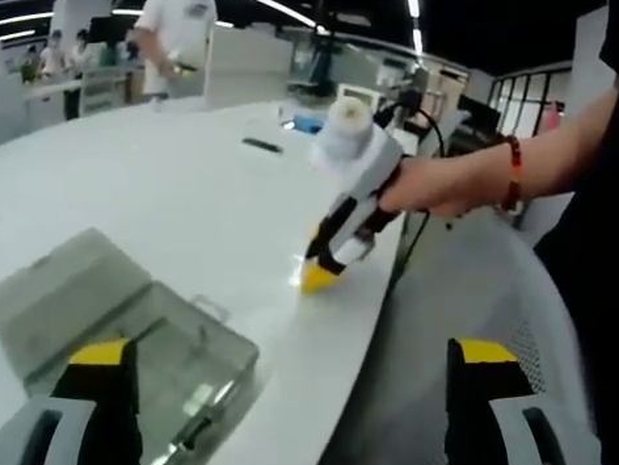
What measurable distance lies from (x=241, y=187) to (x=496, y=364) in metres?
0.483

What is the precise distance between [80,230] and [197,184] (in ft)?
0.753

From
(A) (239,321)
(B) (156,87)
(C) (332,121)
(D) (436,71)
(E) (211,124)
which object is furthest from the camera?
(D) (436,71)

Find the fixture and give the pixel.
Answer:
[140,357]

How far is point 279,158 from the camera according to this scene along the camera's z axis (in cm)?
66.4

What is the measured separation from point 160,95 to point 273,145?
0.982 meters

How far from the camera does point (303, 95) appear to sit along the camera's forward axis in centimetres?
180.9

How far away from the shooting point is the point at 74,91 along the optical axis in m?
1.727

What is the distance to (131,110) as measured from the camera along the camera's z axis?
0.903 m

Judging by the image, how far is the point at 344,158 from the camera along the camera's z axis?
0.740 feet

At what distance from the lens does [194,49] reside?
1118 millimetres

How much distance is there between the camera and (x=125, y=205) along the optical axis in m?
0.370

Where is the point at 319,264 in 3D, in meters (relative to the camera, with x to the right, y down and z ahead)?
(0.010, 0.033, 0.288)

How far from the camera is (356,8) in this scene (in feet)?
12.325

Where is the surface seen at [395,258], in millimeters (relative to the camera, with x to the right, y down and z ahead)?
(133, 40, 417)

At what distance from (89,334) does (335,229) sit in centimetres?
27.3

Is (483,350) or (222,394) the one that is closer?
(483,350)

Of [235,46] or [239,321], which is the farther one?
[235,46]
